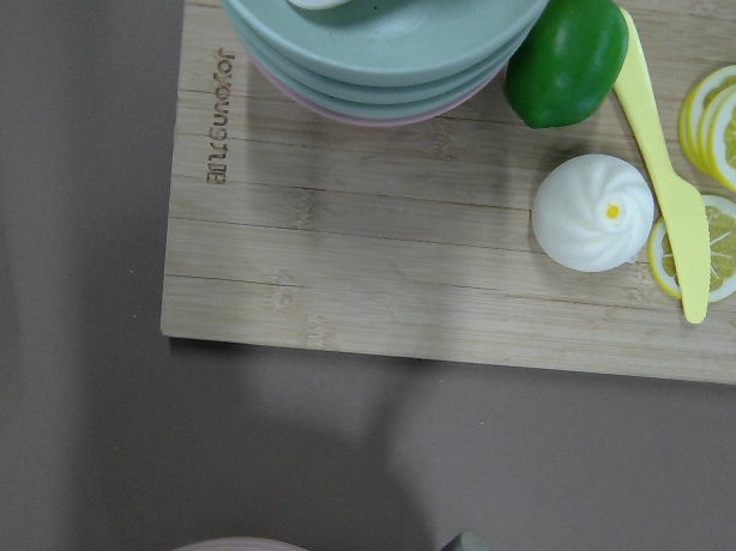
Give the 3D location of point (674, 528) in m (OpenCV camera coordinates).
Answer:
(0.177, 0.147, 0.319)

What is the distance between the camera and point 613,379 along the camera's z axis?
12.26 inches

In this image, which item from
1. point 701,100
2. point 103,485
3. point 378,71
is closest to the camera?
point 378,71

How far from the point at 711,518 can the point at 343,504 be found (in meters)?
0.213

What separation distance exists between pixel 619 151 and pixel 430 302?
0.129 meters

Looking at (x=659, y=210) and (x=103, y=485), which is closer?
(x=659, y=210)

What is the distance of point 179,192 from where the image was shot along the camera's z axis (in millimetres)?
293

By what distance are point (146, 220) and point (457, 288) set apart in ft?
0.571

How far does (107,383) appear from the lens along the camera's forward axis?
0.312 metres

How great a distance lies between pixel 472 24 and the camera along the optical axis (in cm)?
21.9

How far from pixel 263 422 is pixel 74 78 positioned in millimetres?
215

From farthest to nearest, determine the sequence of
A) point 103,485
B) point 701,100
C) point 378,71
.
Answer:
point 103,485 → point 701,100 → point 378,71

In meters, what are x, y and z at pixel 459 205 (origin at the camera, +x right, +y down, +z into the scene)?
(0.049, -0.038, 0.297)

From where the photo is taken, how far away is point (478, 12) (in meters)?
0.221

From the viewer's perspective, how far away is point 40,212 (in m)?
0.305

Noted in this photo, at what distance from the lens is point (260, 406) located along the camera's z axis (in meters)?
0.313

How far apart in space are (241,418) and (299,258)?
0.099 meters

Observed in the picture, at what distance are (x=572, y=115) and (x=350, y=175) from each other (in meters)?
0.112

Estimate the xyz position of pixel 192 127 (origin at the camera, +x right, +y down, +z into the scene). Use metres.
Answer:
(-0.092, -0.078, 0.291)

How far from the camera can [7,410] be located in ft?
1.027

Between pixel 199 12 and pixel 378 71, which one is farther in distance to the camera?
pixel 199 12

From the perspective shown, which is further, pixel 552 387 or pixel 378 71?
pixel 552 387

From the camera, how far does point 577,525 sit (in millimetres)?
319
